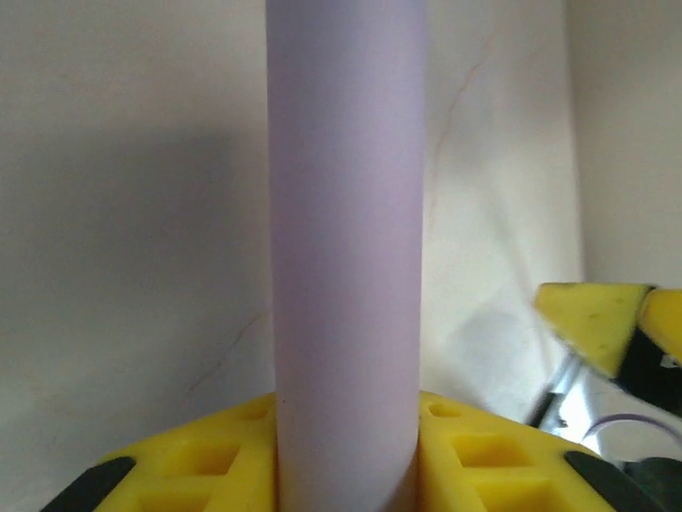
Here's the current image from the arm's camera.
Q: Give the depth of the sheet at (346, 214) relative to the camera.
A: 2.1 inches
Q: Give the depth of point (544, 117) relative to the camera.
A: 15.5 inches
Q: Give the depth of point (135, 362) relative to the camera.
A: 5.1 inches
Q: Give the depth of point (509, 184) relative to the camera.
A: 13.4 inches
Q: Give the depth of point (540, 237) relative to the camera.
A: 15.6 inches
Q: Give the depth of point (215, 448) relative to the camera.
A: 2.8 inches
